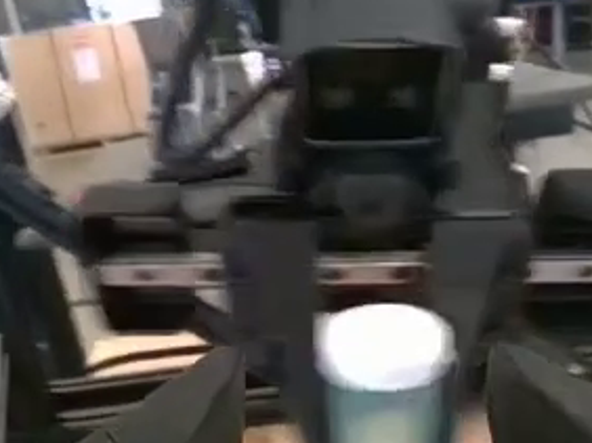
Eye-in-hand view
- How wide is the white cap at (383, 341) from the gripper's point of view? Reply in plain English.
- My estimate is 3.0 cm.
